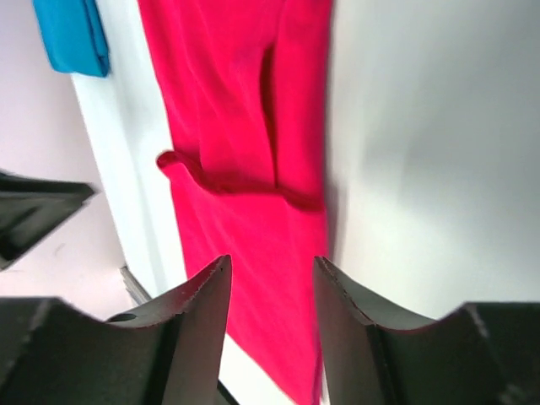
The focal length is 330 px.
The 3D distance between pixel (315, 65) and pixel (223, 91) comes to 9.0 centimeters.
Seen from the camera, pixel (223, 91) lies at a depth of 25.3 centimeters.
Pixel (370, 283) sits 24.1 centimeters from the camera.
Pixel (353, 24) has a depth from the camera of 18.0 centimeters.
